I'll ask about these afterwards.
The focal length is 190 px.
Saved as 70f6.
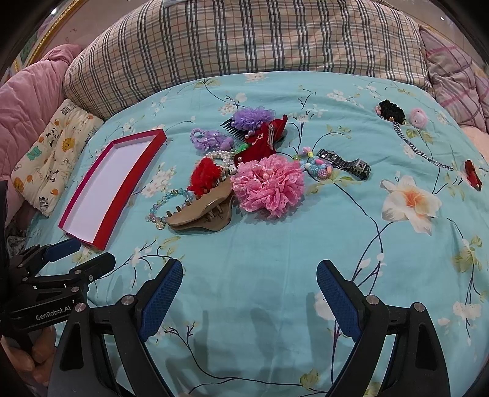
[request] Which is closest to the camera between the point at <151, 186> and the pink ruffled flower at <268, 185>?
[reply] the pink ruffled flower at <268, 185>
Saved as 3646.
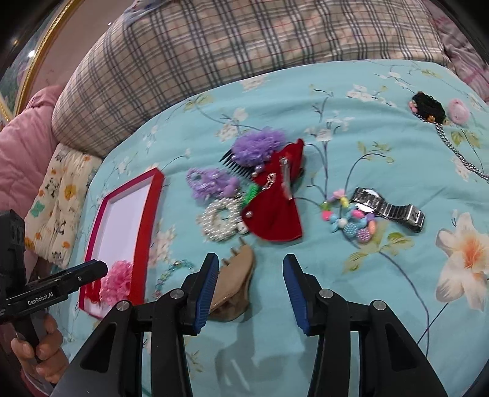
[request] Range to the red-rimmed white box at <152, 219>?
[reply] 28.9 centimeters
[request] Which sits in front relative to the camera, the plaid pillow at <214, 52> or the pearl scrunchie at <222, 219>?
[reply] the pearl scrunchie
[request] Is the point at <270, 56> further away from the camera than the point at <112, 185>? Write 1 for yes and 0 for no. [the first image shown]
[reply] 1
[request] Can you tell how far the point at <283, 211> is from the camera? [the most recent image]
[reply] 19.4 centimeters
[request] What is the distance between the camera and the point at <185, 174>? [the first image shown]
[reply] 30.8 centimeters
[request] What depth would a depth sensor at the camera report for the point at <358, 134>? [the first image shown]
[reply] 26.3 centimeters
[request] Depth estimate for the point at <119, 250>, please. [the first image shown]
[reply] 23.4 centimeters
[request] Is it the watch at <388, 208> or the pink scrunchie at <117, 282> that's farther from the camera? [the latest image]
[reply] the pink scrunchie
